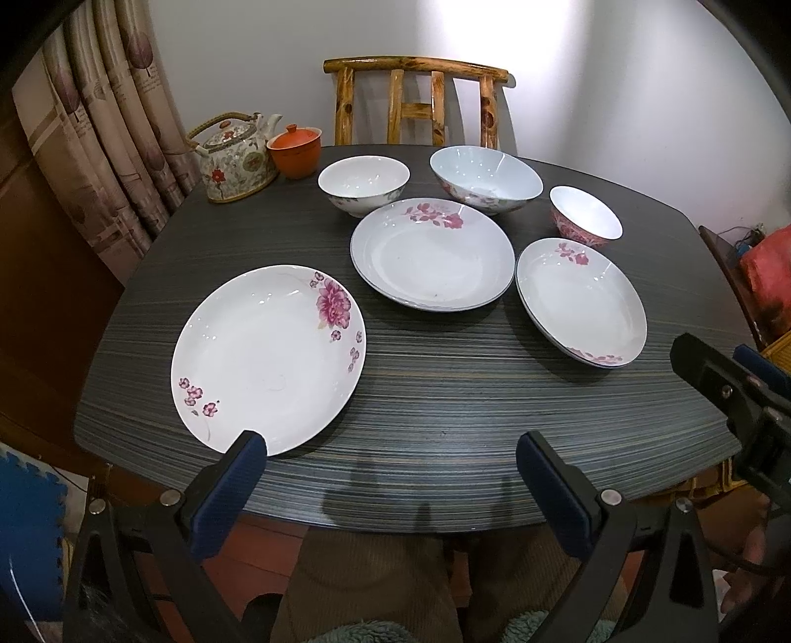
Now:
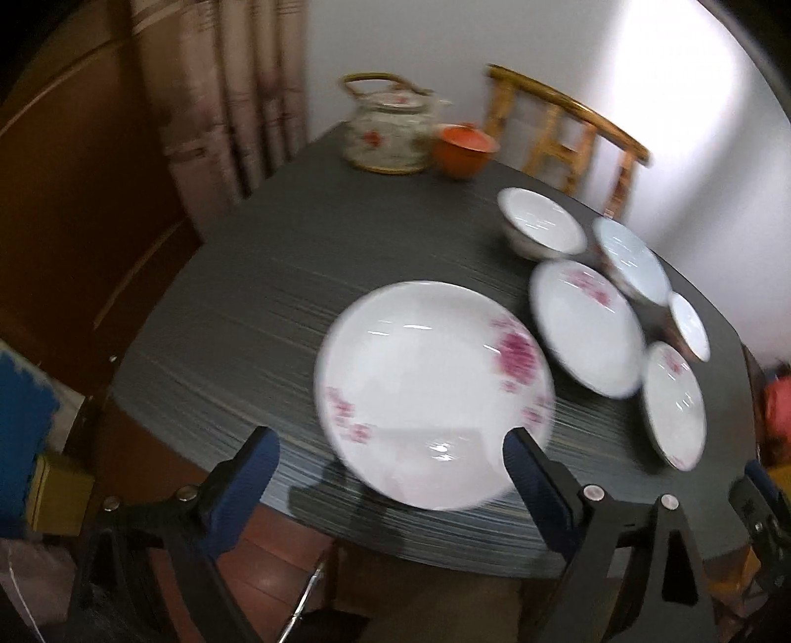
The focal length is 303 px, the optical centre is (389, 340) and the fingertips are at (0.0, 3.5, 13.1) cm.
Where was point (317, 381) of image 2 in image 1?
[171, 379]
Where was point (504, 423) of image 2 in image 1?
[335, 368]
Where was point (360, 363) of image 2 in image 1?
[205, 355]
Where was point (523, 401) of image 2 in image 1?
[347, 343]
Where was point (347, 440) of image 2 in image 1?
[193, 414]
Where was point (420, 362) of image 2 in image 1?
[254, 340]
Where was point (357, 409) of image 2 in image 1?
[204, 391]
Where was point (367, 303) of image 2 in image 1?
[201, 308]
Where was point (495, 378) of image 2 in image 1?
[322, 332]
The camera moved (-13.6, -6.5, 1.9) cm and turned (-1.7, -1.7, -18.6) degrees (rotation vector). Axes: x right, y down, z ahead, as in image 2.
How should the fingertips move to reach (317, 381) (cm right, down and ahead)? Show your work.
In image 1: (171, 379)
Lens distortion: too large to triangulate
Estimated depth: about 23.6 cm
Right of the camera: about -5.8 cm
Down from the camera: about 3.2 cm
From the fingertips = (right, down, depth) - fingertips = (-5.8, 3.2, 23.6) - (0.0, 3.5, 13.1) = (-5.8, -0.3, 10.5) cm
Between the fingers? no
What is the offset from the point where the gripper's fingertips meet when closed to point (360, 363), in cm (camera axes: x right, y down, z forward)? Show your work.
In image 1: (205, 355)
Lens distortion: too large to triangulate
Estimated depth: about 23.4 cm
Right of the camera = (x - centre x) * depth / focal length = (360 - 389) * 23.4 / 303 = -2.2 cm
Down from the camera = (y - centre y) * depth / focal length = (363 - 340) * 23.4 / 303 = 1.8 cm
From the fingertips = (right, down, depth) - fingertips = (-2.2, 1.8, 23.4) - (0.0, 3.5, 13.1) = (-2.2, -1.7, 10.3) cm
Between the fingers? no
